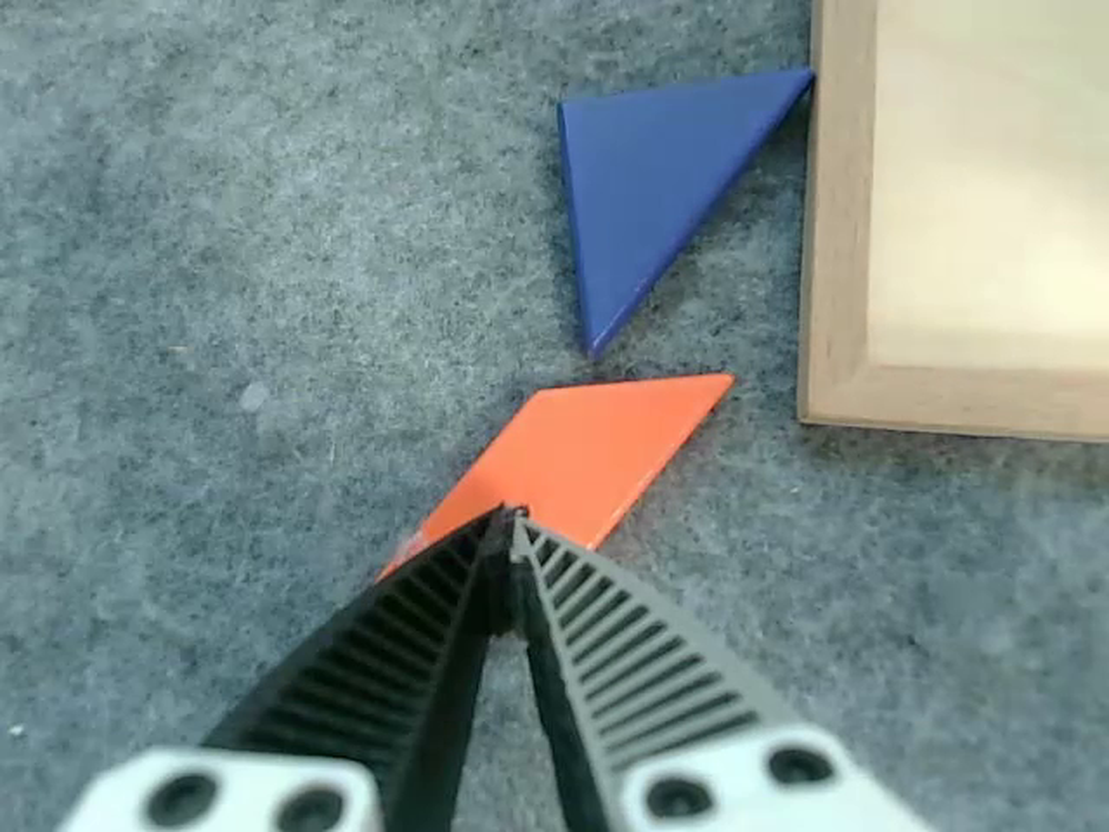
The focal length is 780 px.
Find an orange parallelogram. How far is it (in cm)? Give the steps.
Position in the image: (583, 458)
Edge pixels: (502, 428), (615, 525)
Apparent size = √((615 − 502)² + (525 − 428)²) = 149 px
Real size ≈ 2.5 cm
Distance = focal length × real size ÷ apparent size = 780 × 2.5 ÷ 149 = 13.1 cm
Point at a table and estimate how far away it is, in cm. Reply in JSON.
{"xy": [208, 262], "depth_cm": 15.4}
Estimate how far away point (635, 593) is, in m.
0.10
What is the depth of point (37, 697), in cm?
14.3
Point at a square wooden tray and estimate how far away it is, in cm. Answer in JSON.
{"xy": [836, 262], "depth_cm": 13.3}
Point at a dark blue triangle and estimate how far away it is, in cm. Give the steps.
Position in the image: (650, 184)
Edge pixels: (561, 103), (705, 217)
Apparent size = √((705 − 561)² + (217 − 103)²) = 184 px
Real size ≈ 3.4 cm
Distance = focal length × real size ÷ apparent size = 780 × 3.4 ÷ 184 = 14.4 cm
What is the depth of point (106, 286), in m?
0.16
